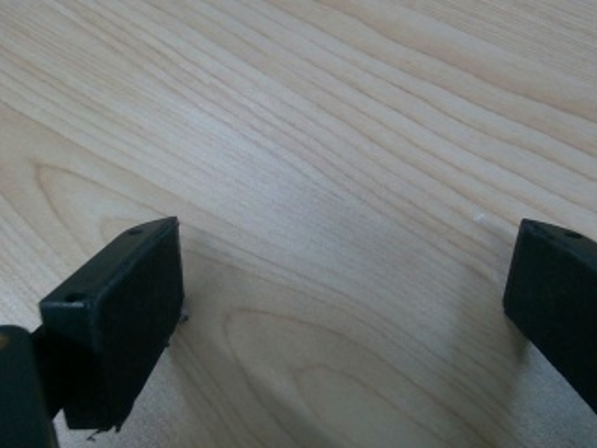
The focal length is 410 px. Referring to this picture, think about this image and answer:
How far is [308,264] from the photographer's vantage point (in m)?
0.106

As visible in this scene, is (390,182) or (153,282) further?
(390,182)

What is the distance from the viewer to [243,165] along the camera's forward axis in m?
0.121

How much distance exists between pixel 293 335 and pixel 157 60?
0.107 metres

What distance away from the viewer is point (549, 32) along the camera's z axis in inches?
5.78

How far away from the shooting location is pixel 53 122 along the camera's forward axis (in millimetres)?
130

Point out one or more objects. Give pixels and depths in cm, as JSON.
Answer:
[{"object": "table", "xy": [375, 122], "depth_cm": 12.8}]

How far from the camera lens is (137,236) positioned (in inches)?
3.18

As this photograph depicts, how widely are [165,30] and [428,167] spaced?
108 mm

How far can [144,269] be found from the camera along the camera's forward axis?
74 millimetres

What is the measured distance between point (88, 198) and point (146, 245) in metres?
0.052

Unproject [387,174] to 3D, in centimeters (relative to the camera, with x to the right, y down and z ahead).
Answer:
(2.6, -1.5, 11.9)

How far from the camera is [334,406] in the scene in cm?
9.0

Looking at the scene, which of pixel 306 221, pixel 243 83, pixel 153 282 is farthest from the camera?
pixel 243 83

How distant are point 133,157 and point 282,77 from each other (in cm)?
5.6

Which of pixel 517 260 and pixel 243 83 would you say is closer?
pixel 517 260

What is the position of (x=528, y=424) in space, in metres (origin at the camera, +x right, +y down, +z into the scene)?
(0.051, 0.044, 0.088)

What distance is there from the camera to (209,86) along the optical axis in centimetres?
13.6
